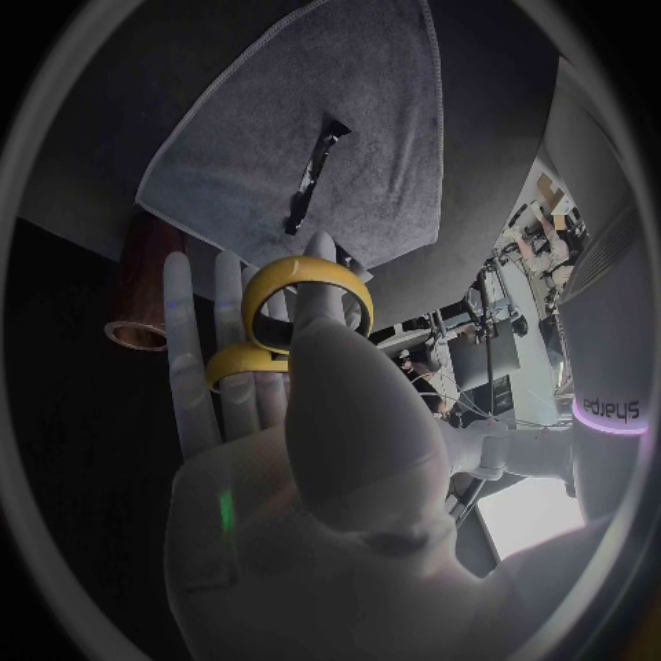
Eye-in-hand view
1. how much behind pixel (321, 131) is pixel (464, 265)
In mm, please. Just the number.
258
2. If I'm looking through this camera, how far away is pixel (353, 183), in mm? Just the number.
186
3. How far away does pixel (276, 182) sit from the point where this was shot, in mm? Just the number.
167
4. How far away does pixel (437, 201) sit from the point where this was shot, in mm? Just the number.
216
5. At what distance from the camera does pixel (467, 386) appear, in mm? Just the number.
1071
